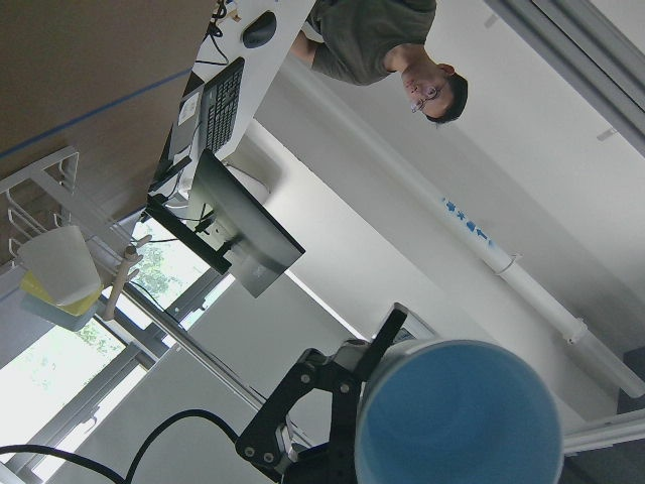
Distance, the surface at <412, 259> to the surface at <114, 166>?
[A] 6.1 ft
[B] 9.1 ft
[A] 6.1 ft
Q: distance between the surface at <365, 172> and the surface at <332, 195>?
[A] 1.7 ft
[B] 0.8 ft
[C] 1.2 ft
[B] 0.8 ft
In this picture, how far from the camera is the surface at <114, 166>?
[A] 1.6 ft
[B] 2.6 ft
[B] 2.6 ft
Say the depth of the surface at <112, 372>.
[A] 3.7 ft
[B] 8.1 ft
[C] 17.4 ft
[B] 8.1 ft
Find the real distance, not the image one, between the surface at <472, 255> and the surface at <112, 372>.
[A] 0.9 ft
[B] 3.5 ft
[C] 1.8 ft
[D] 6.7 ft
[D] 6.7 ft
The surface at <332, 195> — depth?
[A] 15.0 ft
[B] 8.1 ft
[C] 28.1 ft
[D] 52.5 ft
[B] 8.1 ft
